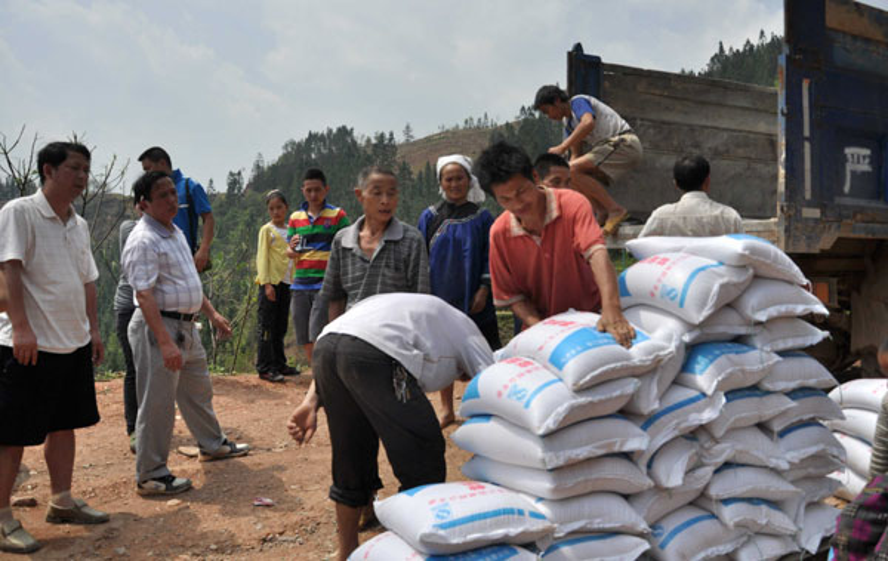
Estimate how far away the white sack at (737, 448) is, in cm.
233.2
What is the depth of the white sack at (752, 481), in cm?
231.6
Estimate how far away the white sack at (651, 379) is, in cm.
220.3
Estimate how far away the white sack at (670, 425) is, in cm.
221.3
